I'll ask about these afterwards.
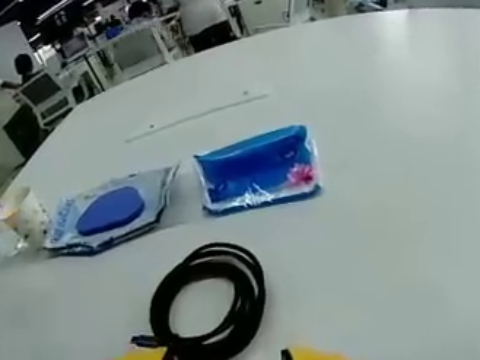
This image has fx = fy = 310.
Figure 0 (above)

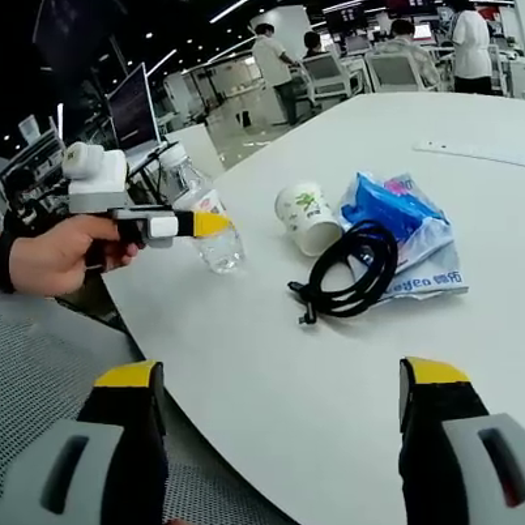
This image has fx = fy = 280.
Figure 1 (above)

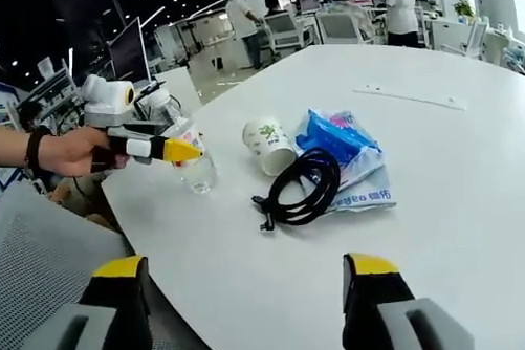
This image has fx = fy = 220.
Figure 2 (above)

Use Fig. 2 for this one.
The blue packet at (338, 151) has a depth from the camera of 28.2 cm.
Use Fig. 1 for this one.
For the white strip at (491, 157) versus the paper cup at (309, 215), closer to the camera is the paper cup.
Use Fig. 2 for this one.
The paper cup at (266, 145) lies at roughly 31.1 cm from the camera.
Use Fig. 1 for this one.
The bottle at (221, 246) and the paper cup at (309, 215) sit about 10.7 cm from each other.
